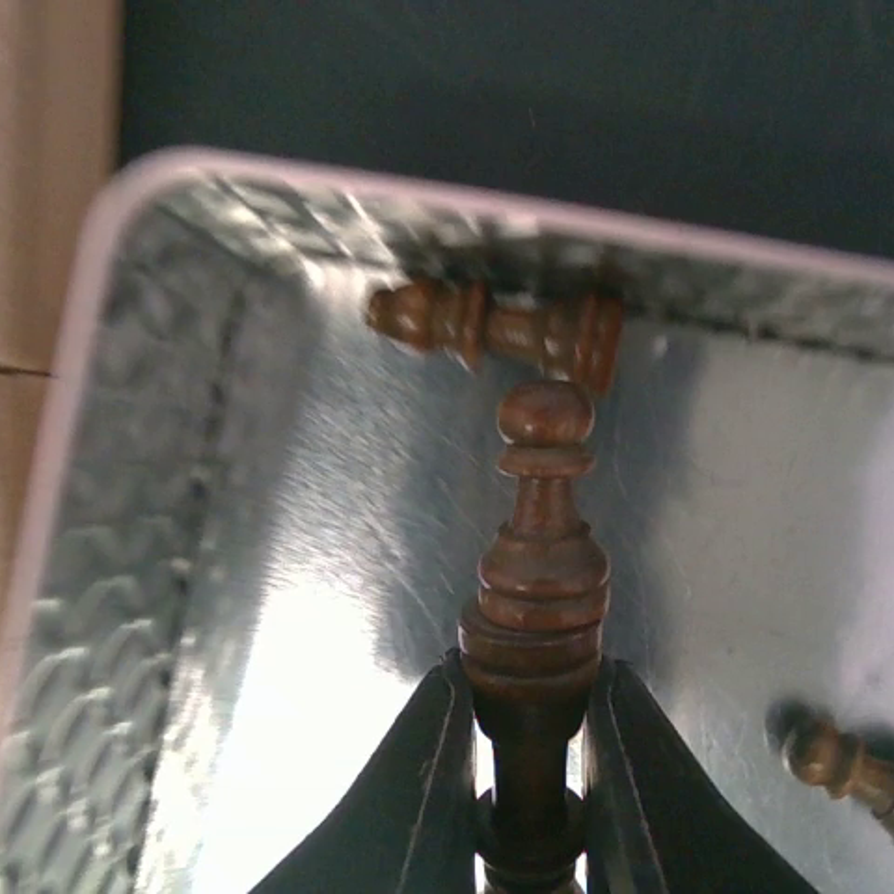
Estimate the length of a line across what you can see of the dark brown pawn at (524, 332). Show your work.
Actual size ≈ 4.1 cm
Endpoints: (370, 309), (616, 347)
Apparent size = sqrt((616 - 370)^2 + (347 - 309)^2) = 249 px
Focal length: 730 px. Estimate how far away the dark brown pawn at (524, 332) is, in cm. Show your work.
Depth = focal length * actual size / apparent size = 730 * 4.1 / 249 = 12.0 cm
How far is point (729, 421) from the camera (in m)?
0.131
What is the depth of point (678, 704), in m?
0.132
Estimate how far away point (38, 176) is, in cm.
11.5
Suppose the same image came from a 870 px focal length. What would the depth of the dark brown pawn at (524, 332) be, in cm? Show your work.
Depth = focal length * actual size / apparent size = 870 * 4.1 / 249 = 14.3 cm
